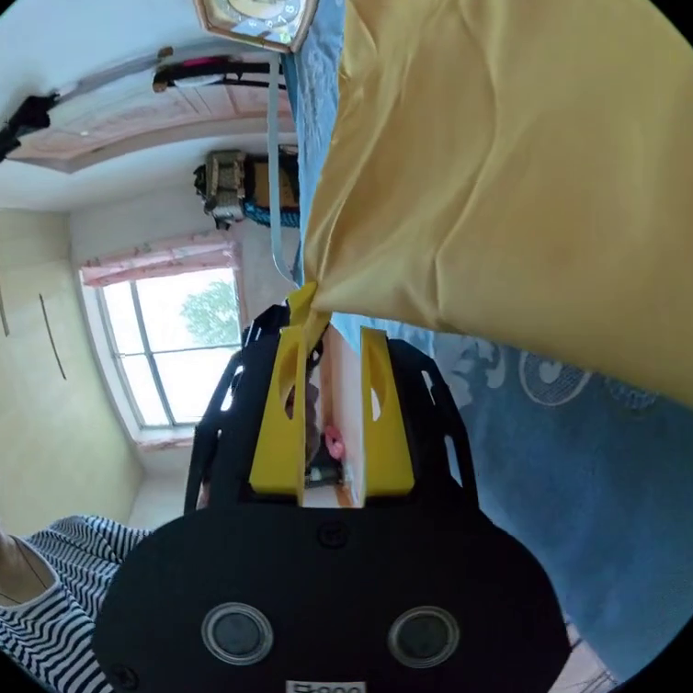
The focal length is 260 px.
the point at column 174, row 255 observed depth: 316 centimeters
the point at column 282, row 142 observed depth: 217 centimeters
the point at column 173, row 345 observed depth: 383 centimeters
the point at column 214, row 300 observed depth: 378 centimeters
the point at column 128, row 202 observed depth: 253 centimeters
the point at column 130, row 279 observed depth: 303 centimeters
